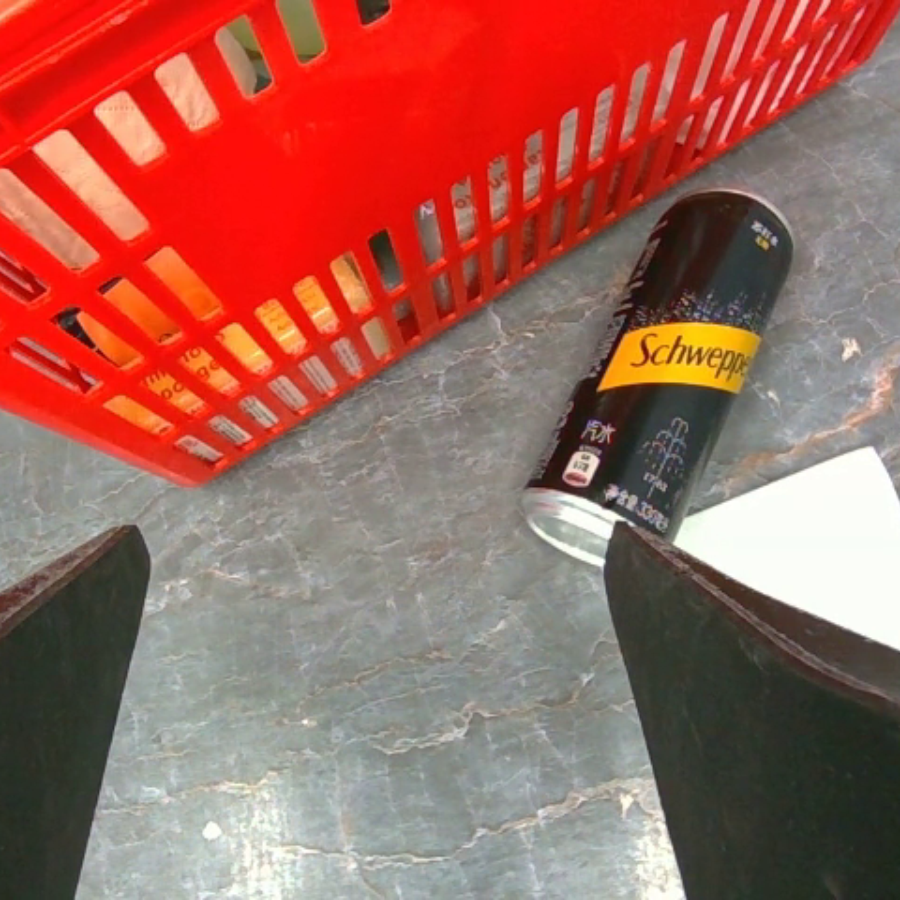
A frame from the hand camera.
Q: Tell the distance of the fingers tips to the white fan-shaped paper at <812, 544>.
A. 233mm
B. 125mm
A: A
